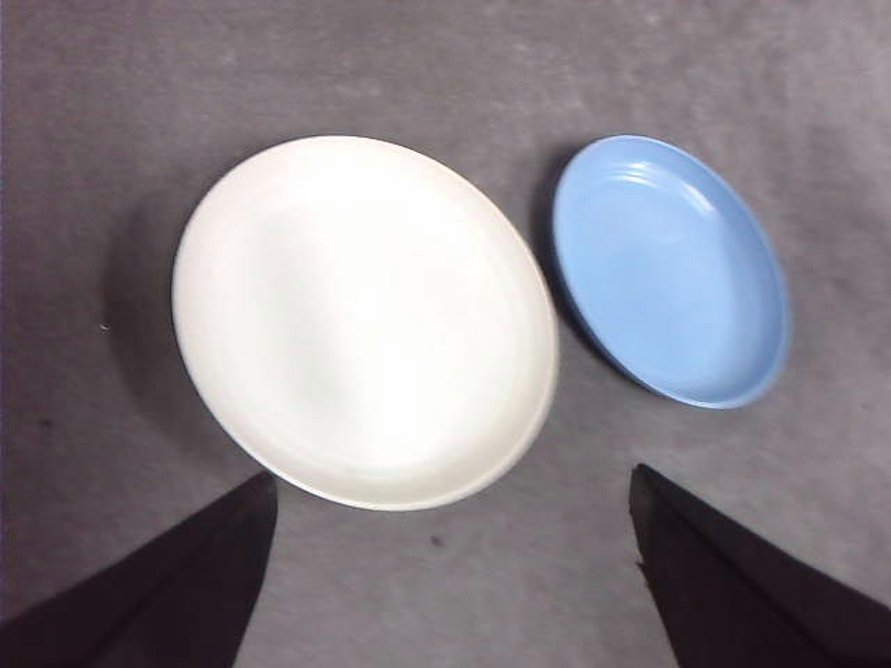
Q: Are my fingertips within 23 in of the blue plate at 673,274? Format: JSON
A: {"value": true}
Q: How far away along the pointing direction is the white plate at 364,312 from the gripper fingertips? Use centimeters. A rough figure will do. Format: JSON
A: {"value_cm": 22}
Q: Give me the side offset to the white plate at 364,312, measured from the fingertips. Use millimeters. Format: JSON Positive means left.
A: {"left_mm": 51}
